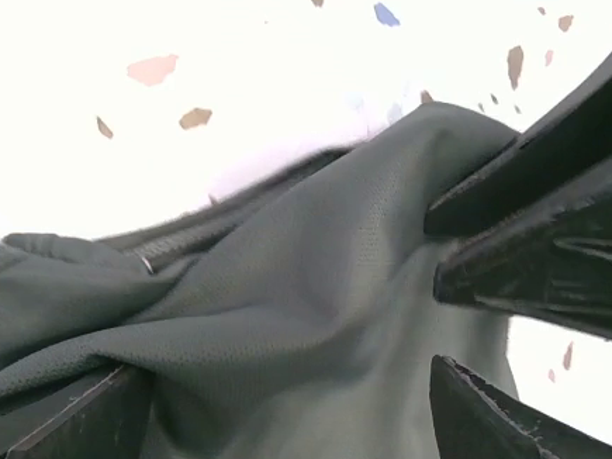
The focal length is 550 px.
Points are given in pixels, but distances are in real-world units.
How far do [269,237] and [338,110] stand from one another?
0.281 feet

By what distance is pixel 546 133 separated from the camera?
182 millimetres

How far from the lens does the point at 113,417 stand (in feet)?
0.382

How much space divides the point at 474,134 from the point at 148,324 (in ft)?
0.412

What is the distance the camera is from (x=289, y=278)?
0.161 meters

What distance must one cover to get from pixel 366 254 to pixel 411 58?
12.8 centimetres

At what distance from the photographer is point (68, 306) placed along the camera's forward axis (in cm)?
14.6

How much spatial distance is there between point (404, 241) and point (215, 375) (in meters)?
0.077

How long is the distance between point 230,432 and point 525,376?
200mm

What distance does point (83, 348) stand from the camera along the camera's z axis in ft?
0.437

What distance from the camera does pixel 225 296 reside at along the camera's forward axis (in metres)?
0.157

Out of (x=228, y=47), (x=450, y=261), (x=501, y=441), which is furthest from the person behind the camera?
(x=228, y=47)

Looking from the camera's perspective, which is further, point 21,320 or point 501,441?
point 21,320

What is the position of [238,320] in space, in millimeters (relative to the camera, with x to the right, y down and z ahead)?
(-18, 25, 148)

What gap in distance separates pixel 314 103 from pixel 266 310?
0.332 feet

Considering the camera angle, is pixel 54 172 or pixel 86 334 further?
pixel 54 172

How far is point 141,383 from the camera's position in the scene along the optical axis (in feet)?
0.444

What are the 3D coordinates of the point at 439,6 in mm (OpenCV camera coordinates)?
(63, -105, 266)

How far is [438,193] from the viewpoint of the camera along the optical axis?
0.648 feet

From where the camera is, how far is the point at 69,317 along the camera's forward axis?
0.146 metres

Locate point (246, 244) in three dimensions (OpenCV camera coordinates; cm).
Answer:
(-1.8, 0.5, 16.5)

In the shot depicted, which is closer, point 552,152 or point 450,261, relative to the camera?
point 450,261

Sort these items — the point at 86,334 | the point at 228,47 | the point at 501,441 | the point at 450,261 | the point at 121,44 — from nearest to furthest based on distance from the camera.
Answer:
1. the point at 501,441
2. the point at 86,334
3. the point at 450,261
4. the point at 121,44
5. the point at 228,47
